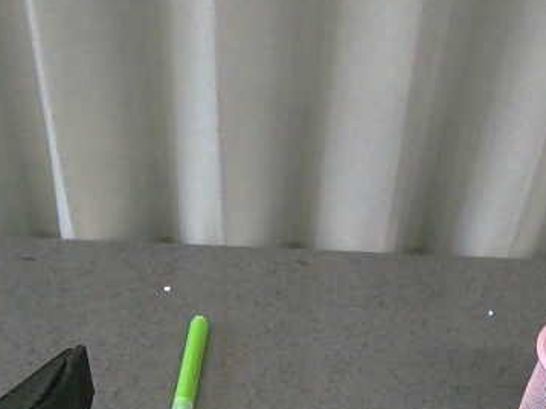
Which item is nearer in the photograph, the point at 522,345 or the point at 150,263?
the point at 522,345

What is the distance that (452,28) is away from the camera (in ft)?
1.924

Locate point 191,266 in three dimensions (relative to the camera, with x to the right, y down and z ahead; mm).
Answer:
(-83, 64, 621)

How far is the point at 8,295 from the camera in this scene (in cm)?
56.5

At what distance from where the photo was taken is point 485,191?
25.05 inches

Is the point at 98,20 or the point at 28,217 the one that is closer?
the point at 98,20

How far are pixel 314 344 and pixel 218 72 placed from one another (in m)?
0.256

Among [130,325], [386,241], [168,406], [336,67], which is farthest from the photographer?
[386,241]

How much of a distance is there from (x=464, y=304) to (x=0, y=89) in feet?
1.659

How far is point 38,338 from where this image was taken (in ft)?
1.688

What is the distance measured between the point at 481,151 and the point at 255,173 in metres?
0.233

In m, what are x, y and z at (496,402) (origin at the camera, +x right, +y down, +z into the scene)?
(0.177, 0.156, 0.469)

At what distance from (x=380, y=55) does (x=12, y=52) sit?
1.146 ft

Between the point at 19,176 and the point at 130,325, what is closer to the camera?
the point at 130,325

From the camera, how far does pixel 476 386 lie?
1.587 feet

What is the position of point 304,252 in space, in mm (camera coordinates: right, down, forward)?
(34, 52, 655)

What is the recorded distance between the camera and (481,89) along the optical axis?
61.3 centimetres

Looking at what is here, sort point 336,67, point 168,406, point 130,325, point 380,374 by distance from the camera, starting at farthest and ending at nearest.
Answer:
point 336,67
point 130,325
point 380,374
point 168,406

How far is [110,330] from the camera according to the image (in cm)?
52.6

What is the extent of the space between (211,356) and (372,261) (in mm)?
221

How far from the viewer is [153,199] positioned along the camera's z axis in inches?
26.88

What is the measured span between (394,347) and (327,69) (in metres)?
0.268

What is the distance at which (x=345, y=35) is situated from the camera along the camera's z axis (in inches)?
22.24
